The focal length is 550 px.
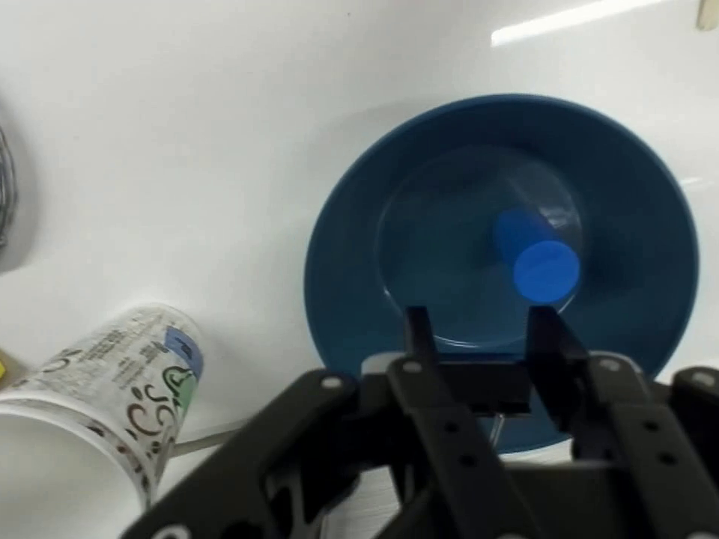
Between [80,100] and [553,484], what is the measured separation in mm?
291

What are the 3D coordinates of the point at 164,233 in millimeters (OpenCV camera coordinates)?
(-109, -20, 313)

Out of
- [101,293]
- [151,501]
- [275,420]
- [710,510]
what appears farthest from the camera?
[101,293]

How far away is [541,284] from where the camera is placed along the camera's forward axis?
0.24 m

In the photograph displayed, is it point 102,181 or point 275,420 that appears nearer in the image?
point 275,420

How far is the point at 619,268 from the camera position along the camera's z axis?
10.95 inches

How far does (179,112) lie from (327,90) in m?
0.08

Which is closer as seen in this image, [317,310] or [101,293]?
[317,310]

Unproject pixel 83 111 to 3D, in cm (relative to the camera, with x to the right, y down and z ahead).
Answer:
(-14.2, -8.2, 29.0)

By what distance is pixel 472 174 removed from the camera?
0.938 ft

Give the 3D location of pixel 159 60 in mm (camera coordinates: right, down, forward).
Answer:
(-99, -104, 278)

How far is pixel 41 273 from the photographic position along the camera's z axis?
0.33 m

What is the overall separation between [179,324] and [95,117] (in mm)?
119

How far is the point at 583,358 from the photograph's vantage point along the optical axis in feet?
0.42

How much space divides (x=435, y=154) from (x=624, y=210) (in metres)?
0.10

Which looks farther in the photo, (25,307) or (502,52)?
(25,307)

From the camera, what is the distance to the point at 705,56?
262 mm

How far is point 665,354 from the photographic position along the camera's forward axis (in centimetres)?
25.3

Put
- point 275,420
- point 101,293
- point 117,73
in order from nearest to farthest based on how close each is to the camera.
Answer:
point 275,420 < point 117,73 < point 101,293

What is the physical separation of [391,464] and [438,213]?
0.19 meters

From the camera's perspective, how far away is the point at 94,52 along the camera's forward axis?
278 mm

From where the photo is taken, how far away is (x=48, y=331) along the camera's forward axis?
34.1 centimetres

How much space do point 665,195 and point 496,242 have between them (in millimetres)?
86
